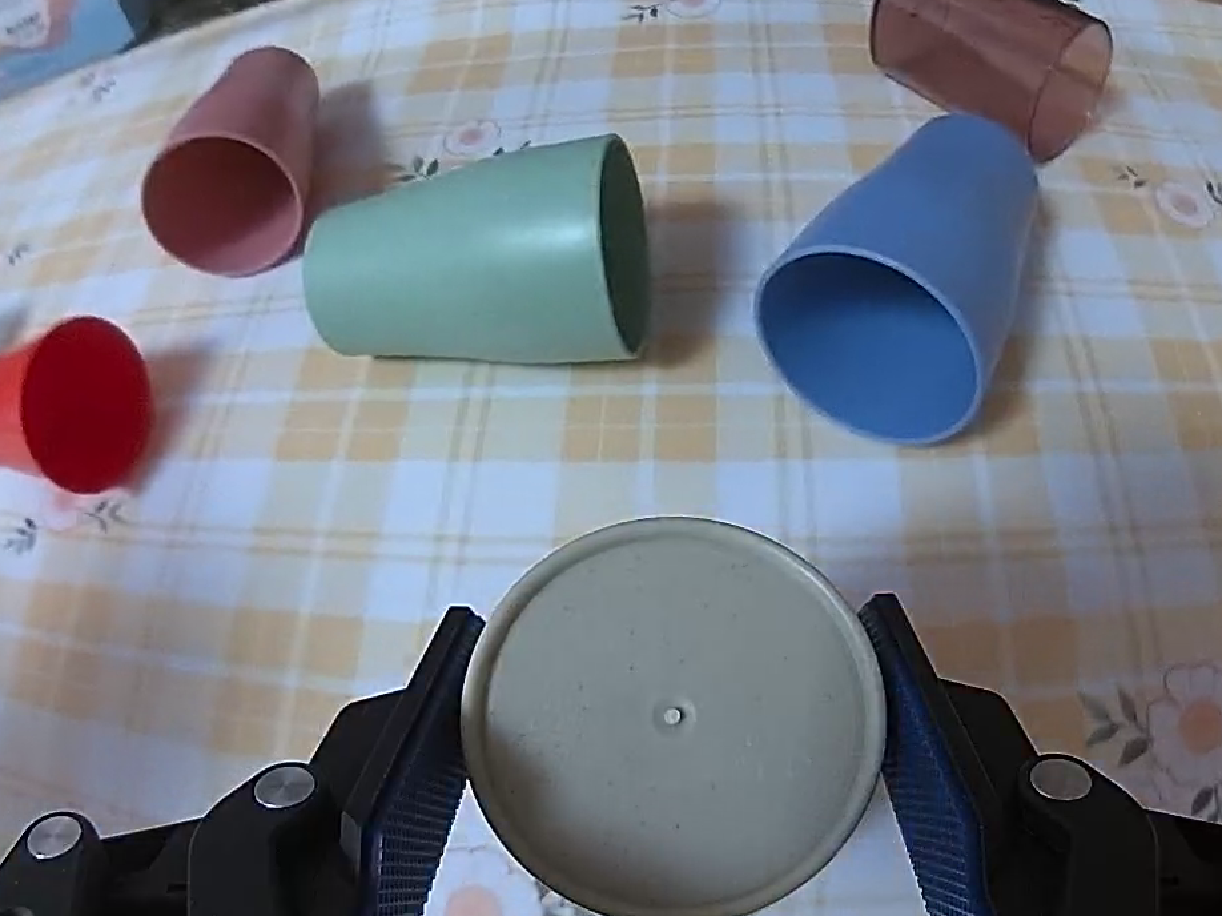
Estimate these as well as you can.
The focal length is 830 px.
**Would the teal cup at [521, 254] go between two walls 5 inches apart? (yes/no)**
Yes.

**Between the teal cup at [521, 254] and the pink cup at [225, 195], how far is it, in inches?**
7.5

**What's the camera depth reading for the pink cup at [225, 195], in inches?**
12.6

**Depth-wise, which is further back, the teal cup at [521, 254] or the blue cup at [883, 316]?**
blue cup

